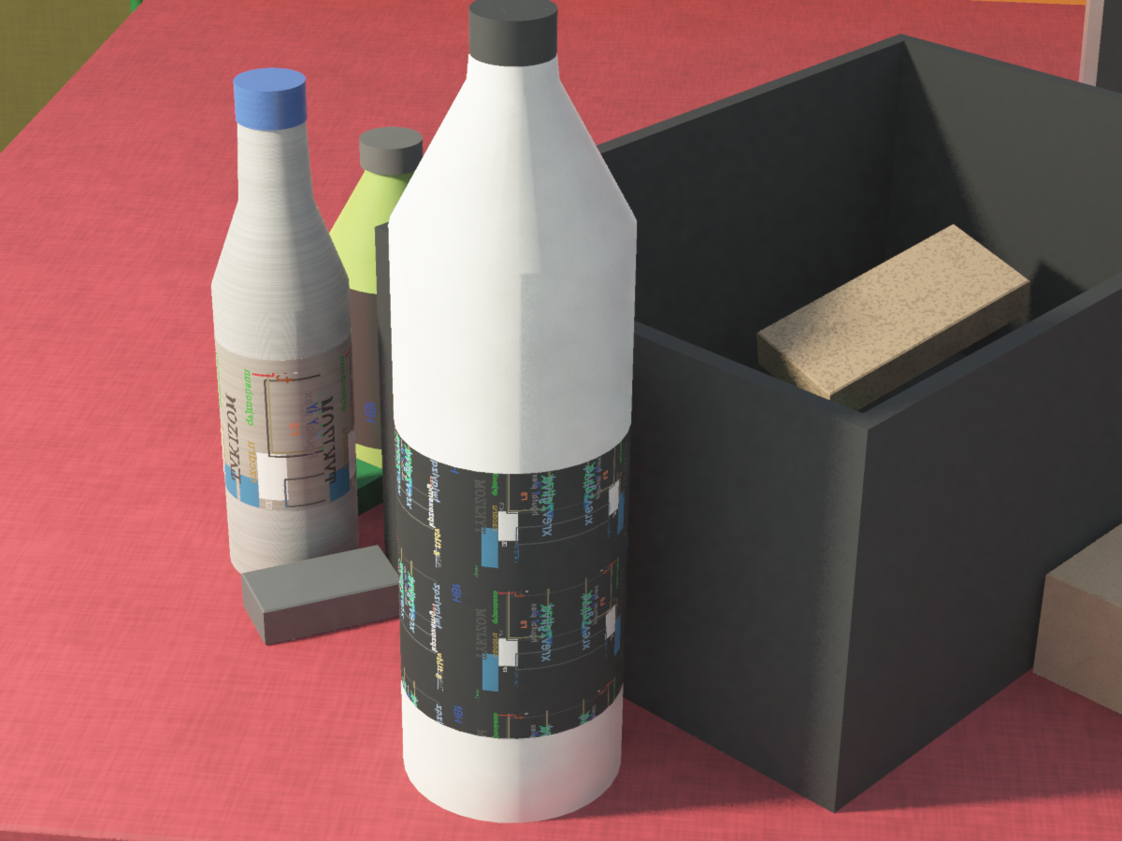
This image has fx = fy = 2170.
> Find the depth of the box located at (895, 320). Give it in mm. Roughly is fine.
1063 mm, roughly.
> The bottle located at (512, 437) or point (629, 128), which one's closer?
The bottle located at (512, 437) is closest.
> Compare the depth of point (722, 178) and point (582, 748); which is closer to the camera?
I'd say point (582, 748).
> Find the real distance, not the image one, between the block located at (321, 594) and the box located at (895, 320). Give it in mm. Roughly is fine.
It comes to 317 mm.
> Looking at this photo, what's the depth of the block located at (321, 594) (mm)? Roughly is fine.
It's 950 mm away.
